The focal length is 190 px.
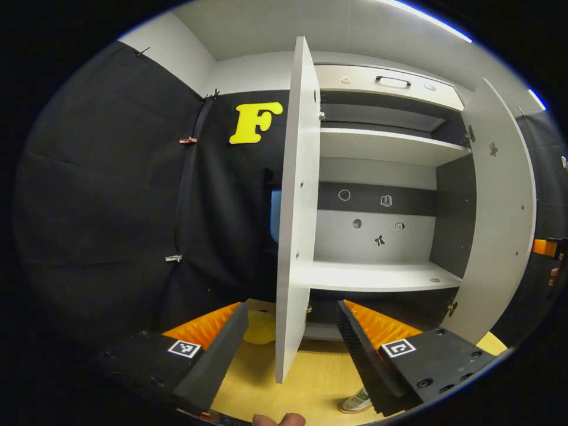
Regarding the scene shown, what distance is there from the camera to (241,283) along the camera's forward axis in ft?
3.280

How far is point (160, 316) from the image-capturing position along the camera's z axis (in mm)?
690

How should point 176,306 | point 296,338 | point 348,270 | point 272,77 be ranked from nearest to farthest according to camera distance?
point 296,338 → point 348,270 → point 176,306 → point 272,77

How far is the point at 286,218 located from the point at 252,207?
2.604ft

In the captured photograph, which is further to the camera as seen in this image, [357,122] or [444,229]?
[357,122]

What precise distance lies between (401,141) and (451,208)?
1.098 feet

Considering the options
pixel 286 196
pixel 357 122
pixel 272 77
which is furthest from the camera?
pixel 272 77

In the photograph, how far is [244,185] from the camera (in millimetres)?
983

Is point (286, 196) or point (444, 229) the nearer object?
point (286, 196)

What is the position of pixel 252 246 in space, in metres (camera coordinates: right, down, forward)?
(-0.167, 0.202, 0.987)

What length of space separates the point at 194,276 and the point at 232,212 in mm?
493

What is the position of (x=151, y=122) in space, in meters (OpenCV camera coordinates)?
(-0.649, -0.503, 0.651)

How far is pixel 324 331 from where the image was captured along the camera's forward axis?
1.517ft

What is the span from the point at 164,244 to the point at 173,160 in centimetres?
49.7

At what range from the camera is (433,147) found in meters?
0.410

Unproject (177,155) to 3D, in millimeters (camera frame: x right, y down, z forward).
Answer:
(-586, -357, 881)

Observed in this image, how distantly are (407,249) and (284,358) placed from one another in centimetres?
66.7

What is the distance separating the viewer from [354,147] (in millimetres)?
566

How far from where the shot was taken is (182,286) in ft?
2.970

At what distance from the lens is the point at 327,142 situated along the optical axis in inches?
21.64

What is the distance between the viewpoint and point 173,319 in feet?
2.528

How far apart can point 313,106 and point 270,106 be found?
2.729 ft

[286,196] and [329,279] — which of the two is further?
[329,279]
